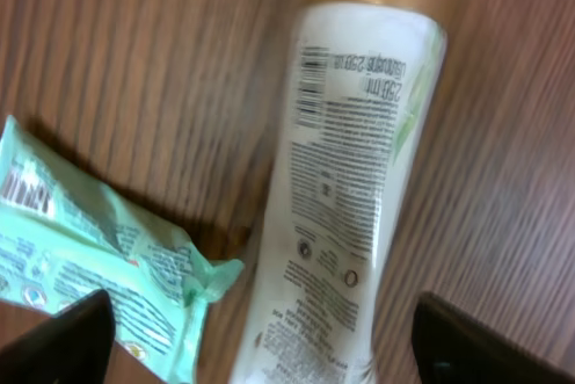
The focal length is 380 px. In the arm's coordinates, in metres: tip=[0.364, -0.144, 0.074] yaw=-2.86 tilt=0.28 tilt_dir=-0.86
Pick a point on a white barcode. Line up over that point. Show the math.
White barcode: at (23, 192)
Where the gripper would land: (282, 217)
Gap right in the image: about -0.115 m
Gap up in the image: about 0.013 m
Image right, in the arm's axes = (cos(yaw), sin(yaw)) = (cos(-2.86), sin(-2.86)) = (-0.961, -0.278)
Image up, in the arm's axes = (-sin(yaw), cos(yaw)) = (0.278, -0.961)
Move = gap right * image right + gap up * image up = -0.115 * (-0.961, -0.278) + 0.013 * (0.278, -0.961) = (0.114, 0.019) m
New position = tip + move = (0.364, -0.144) + (0.114, 0.019) = (0.478, -0.125) m
Length of the move = sqrt(0.114^2 + 0.019^2) = 0.116 m
Lined up before the move (within 0.02 m)? 0.116 >= 0.02, so no
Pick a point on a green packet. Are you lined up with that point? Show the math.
Green packet: at (59, 240)
Where the gripper would land: (282, 217)
Gap right in the image: about -0.097 m
Gap up in the image: about -0.007 m
Image right, in the arm's axes = (cos(yaw), sin(yaw)) = (cos(-2.86), sin(-2.86)) = (-0.961, -0.278)
Image up, in the arm's axes = (-sin(yaw), cos(yaw)) = (0.278, -0.961)
Move = gap right * image right + gap up * image up = -0.097 * (-0.961, -0.278) + (-0.007) * (0.278, -0.961) = (0.091, 0.034) m
New position = tip + move = (0.364, -0.144) + (0.091, 0.034) = (0.455, -0.110) m
Length of the move = sqrt(0.091^2 + 0.034^2) = 0.097 m
Lined up (within 0.02 m)? 0.097 >= 0.02, so no
